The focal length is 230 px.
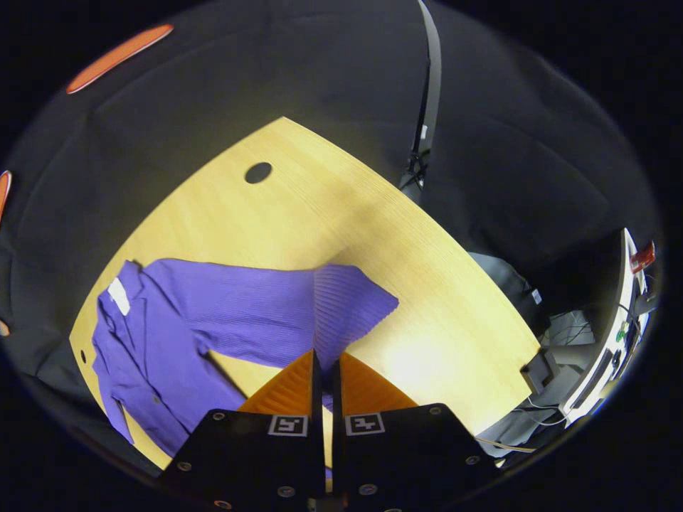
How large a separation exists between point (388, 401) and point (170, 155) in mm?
501

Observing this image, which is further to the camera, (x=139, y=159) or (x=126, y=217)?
(x=126, y=217)

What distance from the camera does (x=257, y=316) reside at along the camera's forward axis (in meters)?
0.279

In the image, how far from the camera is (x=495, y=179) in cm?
58.6

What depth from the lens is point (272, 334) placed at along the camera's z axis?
0.876 ft

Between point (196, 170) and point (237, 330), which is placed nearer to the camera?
point (237, 330)

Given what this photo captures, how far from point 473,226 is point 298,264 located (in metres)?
0.909

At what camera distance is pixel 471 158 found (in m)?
0.582

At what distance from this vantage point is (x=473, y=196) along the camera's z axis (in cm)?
73.9

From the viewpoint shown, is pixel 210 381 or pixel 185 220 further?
pixel 185 220

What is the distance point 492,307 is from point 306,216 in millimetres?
297

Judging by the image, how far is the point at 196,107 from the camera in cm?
24.8

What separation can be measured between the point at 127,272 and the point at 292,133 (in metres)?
0.491

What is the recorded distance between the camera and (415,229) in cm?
29.9

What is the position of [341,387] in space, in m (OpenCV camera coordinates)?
(0.002, 0.072, 0.094)

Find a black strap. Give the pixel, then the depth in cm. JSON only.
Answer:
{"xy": [427, 107], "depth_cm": 51.2}

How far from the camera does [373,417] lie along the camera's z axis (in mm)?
63

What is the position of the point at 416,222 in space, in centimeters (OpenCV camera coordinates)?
(10.4, -5.2, 30.2)

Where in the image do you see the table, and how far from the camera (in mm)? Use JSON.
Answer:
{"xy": [359, 214], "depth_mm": 319}
